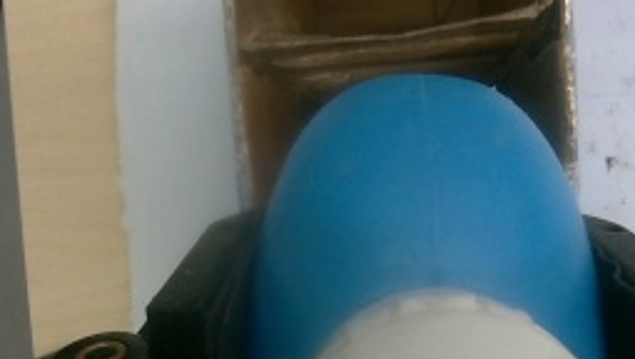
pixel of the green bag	Green bag not found.
camera range gap pixel 305,105 over the blue bottle seen at 422,250	0.177m.
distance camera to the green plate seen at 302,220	Green plate not found.
